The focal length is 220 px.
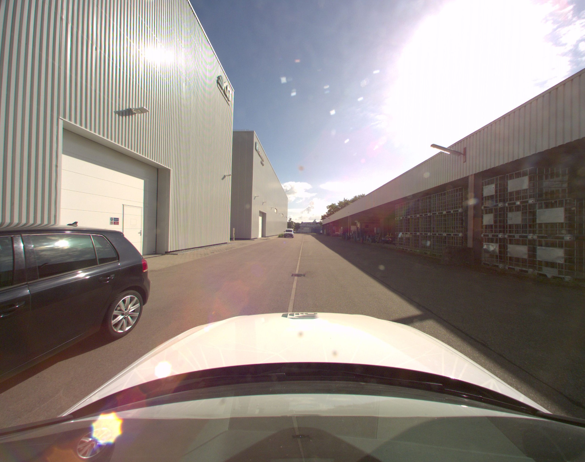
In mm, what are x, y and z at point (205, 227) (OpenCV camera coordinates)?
(-6492, -173, 15664)

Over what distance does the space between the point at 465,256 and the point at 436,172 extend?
523 cm

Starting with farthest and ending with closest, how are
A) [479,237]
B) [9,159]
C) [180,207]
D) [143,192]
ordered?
[180,207]
[143,192]
[479,237]
[9,159]

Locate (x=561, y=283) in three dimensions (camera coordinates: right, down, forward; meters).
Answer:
(7.14, 1.43, 5.89)

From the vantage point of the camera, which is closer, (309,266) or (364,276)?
(364,276)

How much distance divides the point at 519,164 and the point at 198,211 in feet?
63.3

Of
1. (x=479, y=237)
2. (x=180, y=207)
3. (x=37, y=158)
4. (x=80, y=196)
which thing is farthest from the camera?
(x=180, y=207)

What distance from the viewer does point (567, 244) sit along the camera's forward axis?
7.45 metres

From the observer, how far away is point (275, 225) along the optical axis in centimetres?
5231

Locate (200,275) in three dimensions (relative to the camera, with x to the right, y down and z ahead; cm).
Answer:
(-289, 136, 658)

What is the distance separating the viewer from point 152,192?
36.2 ft

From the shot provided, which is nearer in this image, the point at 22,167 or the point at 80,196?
the point at 22,167

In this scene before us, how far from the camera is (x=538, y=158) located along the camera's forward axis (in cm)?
1131

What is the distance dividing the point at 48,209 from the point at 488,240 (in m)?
16.6

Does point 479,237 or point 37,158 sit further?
point 479,237

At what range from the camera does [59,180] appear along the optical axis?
623 cm

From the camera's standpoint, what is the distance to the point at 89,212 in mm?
7821

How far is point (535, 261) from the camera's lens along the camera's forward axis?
316 inches

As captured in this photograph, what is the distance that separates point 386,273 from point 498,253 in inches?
183

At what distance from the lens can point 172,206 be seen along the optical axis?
11626mm

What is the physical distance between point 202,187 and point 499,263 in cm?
1629

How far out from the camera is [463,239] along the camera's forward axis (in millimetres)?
11406

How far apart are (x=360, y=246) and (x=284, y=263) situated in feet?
41.5
